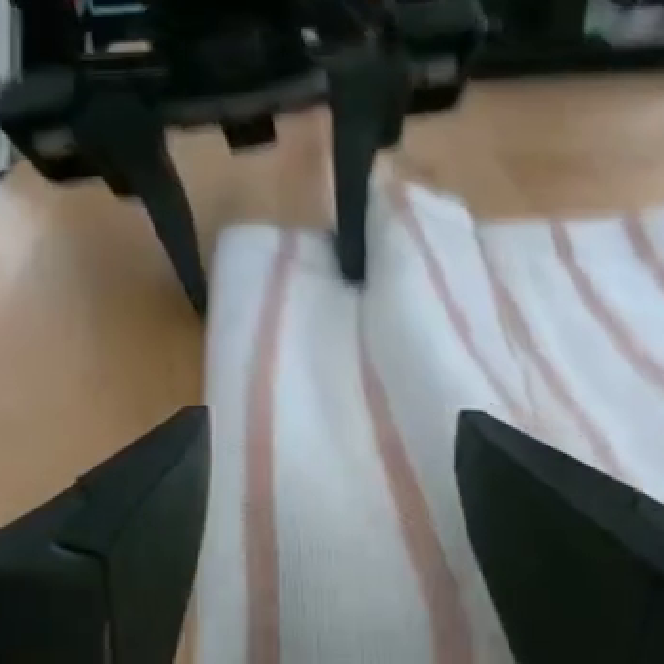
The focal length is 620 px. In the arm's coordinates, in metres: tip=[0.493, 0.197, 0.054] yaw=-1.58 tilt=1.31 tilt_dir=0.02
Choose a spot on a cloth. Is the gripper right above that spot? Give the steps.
Cloth: at (661, 332)
Going straight down, the gripper lands at: (348, 600)
Error right in the image ≈ 0.113 m
Error up in the image ≈ 0.090 m
Image right, in the arm's axes = (cos(yaw), sin(yaw)) = (cos(-1.58), sin(-1.58)) = (-0.009, -1.000)
Image up, in the arm's axes = (-sin(yaw), cos(yaw)) = (1.000, -0.009)
Move = error right * image right + error up * image up = 0.113 * (-0.009, -1.000) + 0.090 * (1.000, -0.009) = (0.089, -0.114) m
Target = tip + move = (0.493, 0.197) + (0.089, -0.114) = (0.582, 0.083) m
Distance to move = sqrt(0.089^2 + (-0.114)^2) = 0.145 m
Lined up (within 0.02 m)? 0.145 >= 0.02, so no
